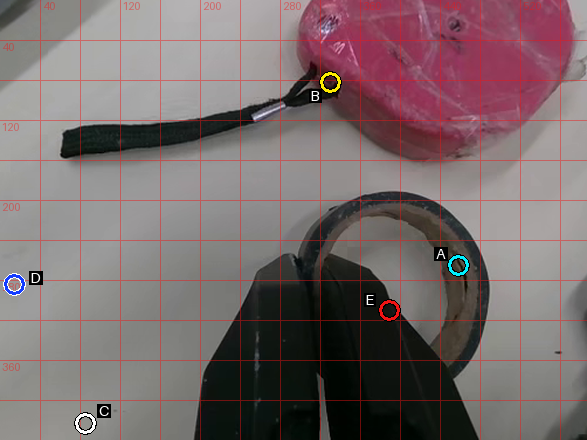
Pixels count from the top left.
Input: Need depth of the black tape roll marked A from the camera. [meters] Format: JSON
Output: {"answer_m": 0.104}
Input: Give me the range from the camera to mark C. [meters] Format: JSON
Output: {"answer_m": 0.093}
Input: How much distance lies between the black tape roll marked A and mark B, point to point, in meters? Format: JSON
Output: {"answer_m": 0.052}
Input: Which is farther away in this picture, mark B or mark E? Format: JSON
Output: {"answer": "mark B"}
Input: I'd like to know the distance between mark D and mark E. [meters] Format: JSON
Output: {"answer_m": 0.081}
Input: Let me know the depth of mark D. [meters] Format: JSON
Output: {"answer_m": 0.098}
